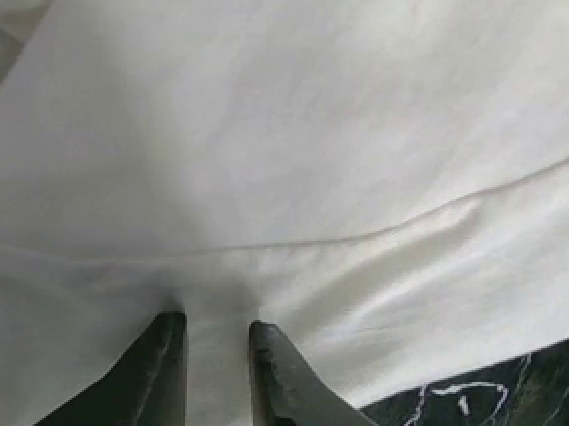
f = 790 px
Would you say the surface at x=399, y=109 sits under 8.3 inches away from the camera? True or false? true
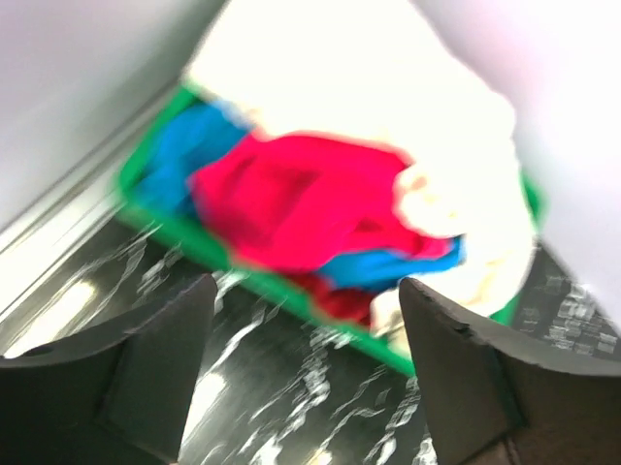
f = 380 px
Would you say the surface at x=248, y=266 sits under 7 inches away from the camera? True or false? false
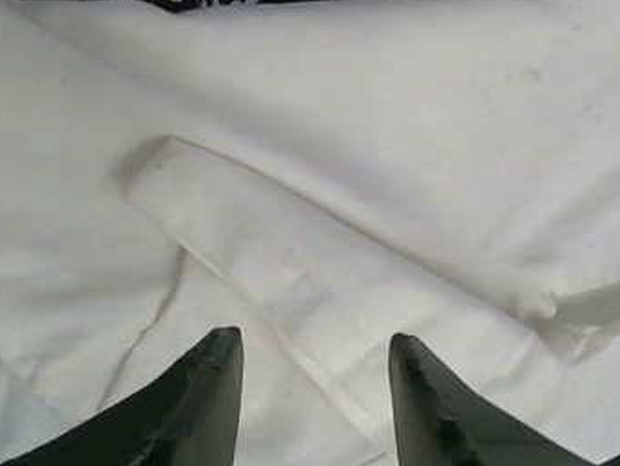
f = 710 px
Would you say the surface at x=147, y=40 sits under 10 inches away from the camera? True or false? true
